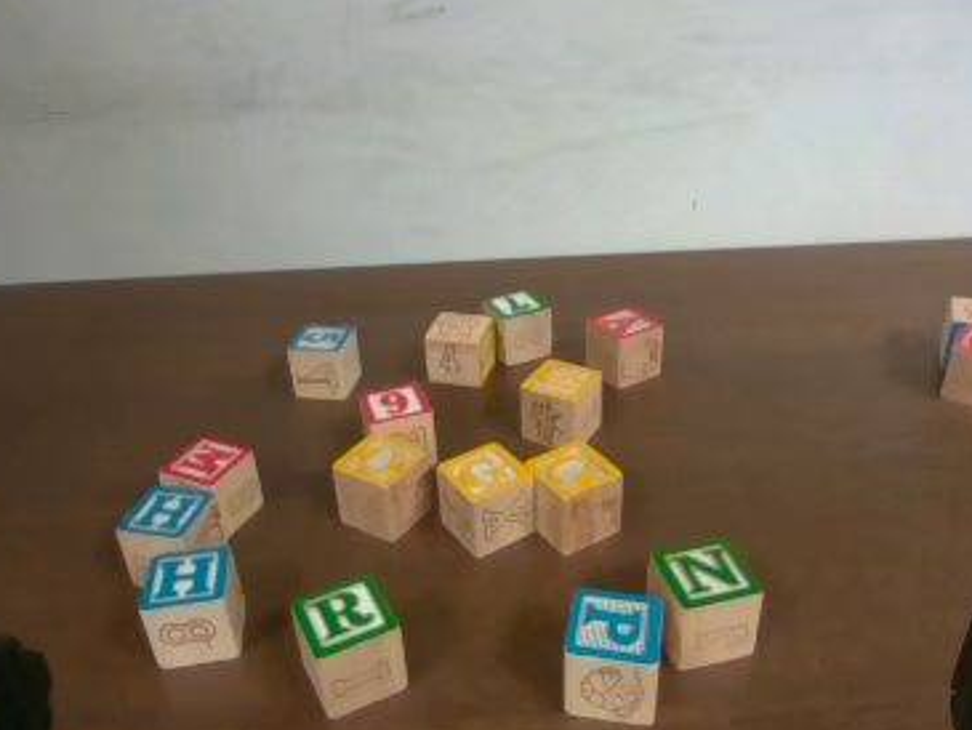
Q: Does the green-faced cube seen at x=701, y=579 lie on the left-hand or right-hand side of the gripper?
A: Right
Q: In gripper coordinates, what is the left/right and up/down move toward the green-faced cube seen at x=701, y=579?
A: Right: 7.9 cm, then down: 12.4 cm
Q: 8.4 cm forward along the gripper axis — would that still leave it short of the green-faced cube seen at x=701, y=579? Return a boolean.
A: True
